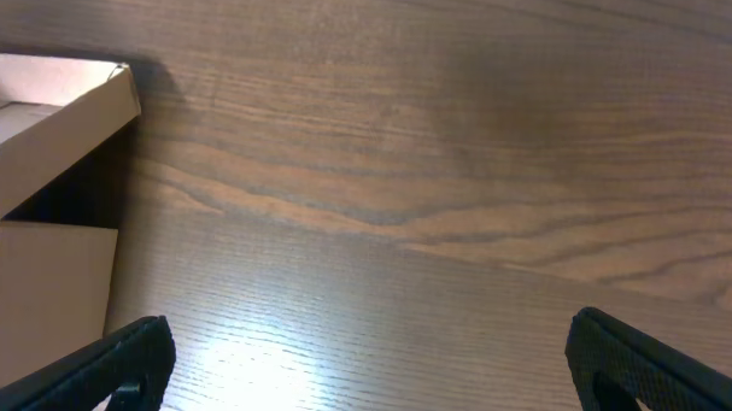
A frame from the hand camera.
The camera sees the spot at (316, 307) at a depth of 11.6 in.
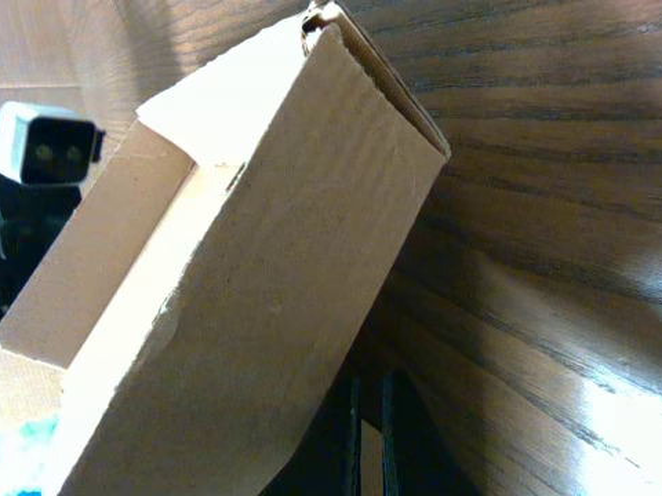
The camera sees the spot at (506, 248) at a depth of 3.9 in.
